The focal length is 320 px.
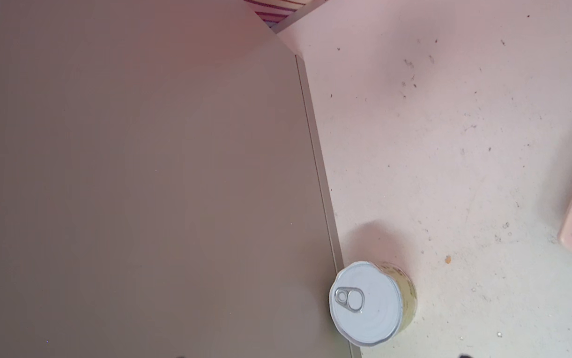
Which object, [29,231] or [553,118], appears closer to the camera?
[29,231]

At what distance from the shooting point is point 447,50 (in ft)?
1.19

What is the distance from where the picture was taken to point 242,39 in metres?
0.36

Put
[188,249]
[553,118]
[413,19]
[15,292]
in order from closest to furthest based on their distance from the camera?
[15,292] → [188,249] → [553,118] → [413,19]

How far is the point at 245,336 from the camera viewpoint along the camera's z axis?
0.737 ft

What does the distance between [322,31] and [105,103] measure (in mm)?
366

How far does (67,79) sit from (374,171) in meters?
0.30

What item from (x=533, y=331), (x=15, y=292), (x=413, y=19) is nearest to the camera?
(x=15, y=292)

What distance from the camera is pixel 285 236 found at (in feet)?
1.01

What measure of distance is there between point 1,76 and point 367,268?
0.28m

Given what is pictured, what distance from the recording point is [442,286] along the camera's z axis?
0.31 m

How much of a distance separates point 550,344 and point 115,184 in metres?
0.36

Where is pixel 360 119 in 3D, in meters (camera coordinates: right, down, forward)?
(0.099, -0.072, 0.410)

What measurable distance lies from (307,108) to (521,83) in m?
0.25

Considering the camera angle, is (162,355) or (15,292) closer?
(15,292)

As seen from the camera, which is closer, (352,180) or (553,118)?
(553,118)

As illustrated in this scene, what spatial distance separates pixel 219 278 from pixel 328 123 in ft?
0.91

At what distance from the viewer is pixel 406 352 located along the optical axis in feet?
1.04

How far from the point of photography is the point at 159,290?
184 mm

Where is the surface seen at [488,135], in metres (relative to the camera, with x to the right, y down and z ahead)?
(0.216, -0.043, 0.315)

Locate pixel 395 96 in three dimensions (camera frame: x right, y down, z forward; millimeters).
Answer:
(138, -95, 388)

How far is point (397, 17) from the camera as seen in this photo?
1.345 feet

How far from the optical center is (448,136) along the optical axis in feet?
1.11
